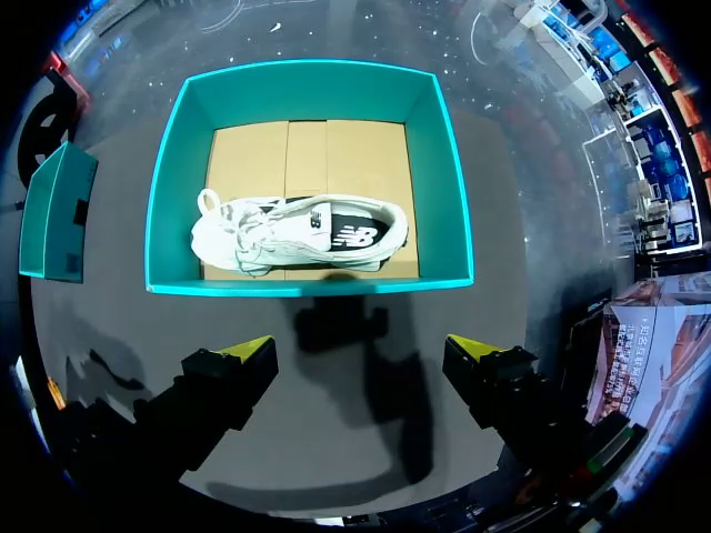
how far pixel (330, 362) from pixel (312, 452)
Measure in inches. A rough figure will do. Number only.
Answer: 8
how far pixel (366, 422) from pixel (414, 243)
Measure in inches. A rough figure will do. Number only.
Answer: 13
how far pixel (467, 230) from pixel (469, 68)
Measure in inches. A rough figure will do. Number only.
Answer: 59
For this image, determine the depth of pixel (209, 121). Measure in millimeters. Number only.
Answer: 299
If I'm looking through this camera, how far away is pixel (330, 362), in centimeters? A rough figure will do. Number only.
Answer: 34
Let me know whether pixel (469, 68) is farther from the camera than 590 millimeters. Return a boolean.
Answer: True
